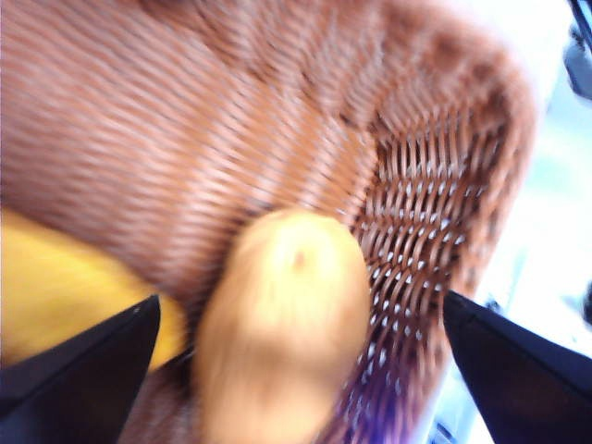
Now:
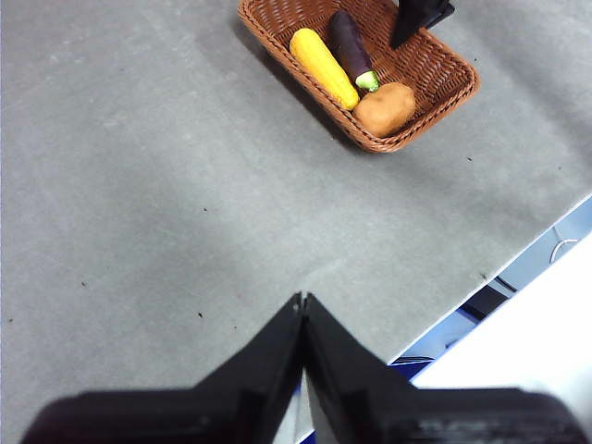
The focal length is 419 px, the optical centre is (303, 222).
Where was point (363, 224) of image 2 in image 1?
out of view
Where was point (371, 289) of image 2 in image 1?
out of view
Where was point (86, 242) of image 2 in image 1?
out of view
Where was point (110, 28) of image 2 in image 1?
out of view
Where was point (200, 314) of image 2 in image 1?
out of view
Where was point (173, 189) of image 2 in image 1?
out of view
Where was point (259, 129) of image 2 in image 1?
out of view
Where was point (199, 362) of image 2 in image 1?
out of view
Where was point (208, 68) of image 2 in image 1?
out of view
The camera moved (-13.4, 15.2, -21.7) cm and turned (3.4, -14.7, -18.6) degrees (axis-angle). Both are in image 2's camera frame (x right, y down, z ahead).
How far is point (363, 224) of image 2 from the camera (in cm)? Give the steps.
Match in image 1: out of view, so can't triangulate
Estimated depth: about 49.4 cm
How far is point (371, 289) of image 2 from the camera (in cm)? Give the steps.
Match in image 1: out of view, so can't triangulate
Estimated depth: about 46.1 cm
